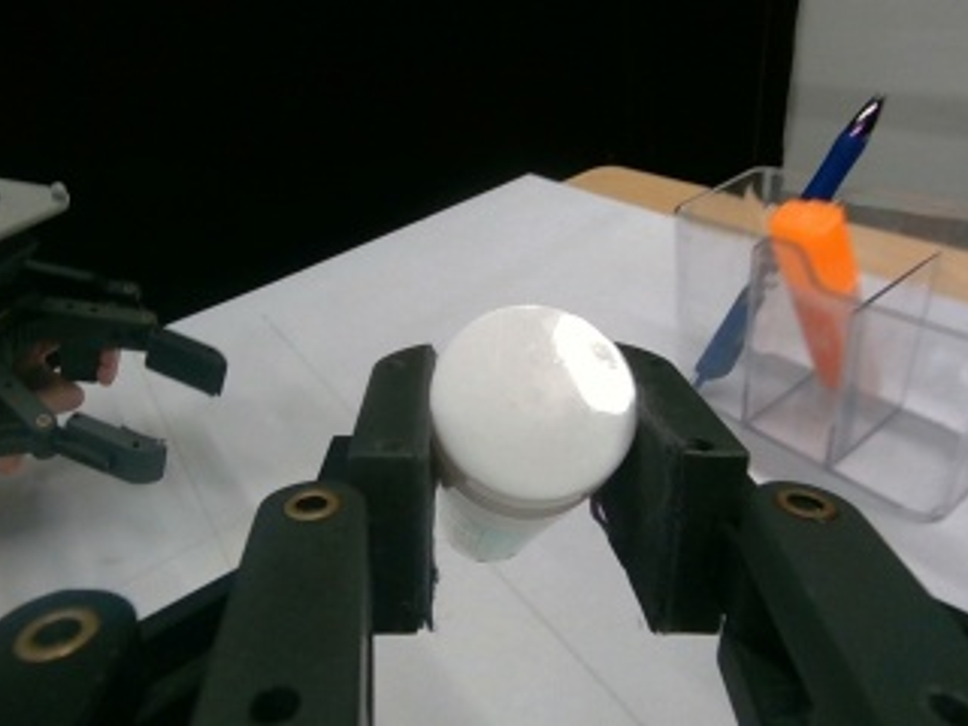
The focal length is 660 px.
In the real world, how long is the orange-capped highlighter? Answer: 6.9 centimetres
